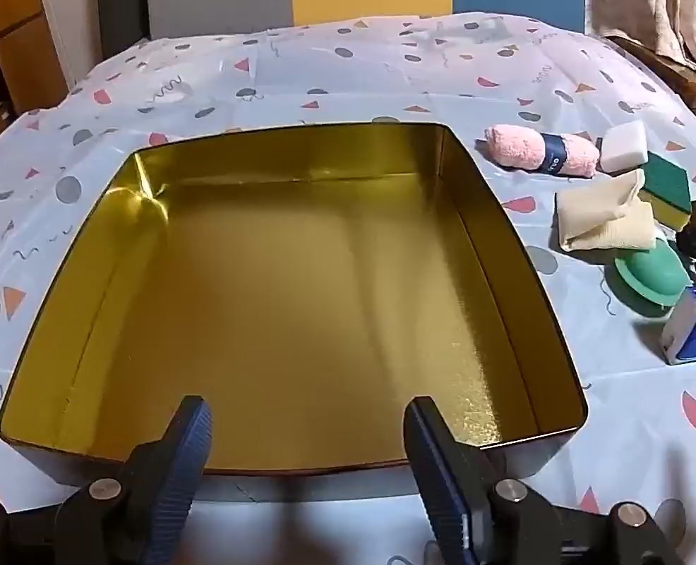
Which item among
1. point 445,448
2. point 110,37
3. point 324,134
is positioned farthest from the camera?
point 110,37

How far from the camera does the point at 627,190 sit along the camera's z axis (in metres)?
0.305

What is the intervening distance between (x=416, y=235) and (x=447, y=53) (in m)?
0.551

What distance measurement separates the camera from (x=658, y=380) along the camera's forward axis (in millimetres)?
232

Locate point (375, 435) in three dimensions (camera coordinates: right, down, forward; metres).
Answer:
(0.015, 0.078, 0.214)

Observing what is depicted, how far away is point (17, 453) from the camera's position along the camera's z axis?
7.60 inches

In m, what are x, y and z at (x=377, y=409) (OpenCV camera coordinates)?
(0.016, 0.067, 0.224)

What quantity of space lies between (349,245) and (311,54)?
17.89 inches

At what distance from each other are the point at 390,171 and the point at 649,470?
308 mm

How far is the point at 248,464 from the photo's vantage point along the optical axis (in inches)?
7.93

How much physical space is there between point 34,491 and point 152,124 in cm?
43.3

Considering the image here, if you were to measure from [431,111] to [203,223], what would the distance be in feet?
1.020

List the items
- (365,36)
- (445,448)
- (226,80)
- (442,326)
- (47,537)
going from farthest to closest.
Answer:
(365,36) → (226,80) → (442,326) → (445,448) → (47,537)

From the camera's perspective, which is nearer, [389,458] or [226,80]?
[389,458]

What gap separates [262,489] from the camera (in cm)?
16.7

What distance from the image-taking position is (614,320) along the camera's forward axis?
0.270 meters

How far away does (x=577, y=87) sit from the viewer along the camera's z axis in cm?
54.7

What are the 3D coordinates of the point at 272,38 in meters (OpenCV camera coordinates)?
(-0.135, -0.468, 0.727)

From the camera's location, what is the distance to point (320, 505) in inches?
7.31

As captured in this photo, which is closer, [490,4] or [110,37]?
[490,4]

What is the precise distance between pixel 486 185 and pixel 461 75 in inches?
17.56

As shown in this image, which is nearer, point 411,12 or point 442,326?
point 442,326

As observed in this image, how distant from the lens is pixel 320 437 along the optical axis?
0.213m
